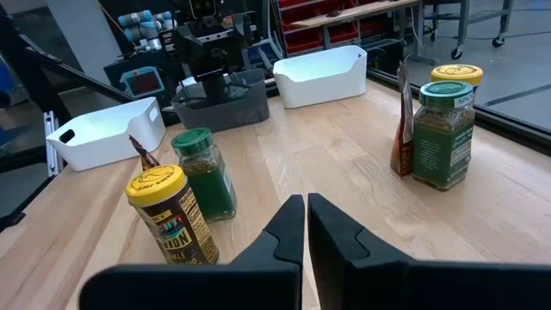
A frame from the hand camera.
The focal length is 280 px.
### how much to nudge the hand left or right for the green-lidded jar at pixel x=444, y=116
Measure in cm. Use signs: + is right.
14.8

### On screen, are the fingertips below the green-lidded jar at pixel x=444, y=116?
yes

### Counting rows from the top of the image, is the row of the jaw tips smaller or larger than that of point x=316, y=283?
smaller

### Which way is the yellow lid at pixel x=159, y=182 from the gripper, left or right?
left

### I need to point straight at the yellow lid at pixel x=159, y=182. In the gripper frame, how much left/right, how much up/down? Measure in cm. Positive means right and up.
(-10.7, -4.5)

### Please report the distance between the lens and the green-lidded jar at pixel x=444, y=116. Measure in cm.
26.4

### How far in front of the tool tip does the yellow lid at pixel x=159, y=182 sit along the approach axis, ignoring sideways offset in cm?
11.1

